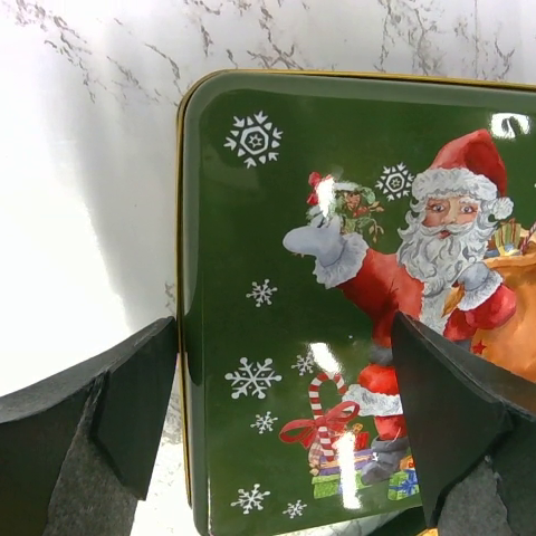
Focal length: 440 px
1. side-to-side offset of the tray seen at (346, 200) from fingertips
1.9 cm to the right
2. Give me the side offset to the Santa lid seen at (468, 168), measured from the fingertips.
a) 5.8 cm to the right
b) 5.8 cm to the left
a
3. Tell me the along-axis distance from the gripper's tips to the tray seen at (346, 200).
1.8 cm
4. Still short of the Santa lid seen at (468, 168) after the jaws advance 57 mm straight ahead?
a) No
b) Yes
a
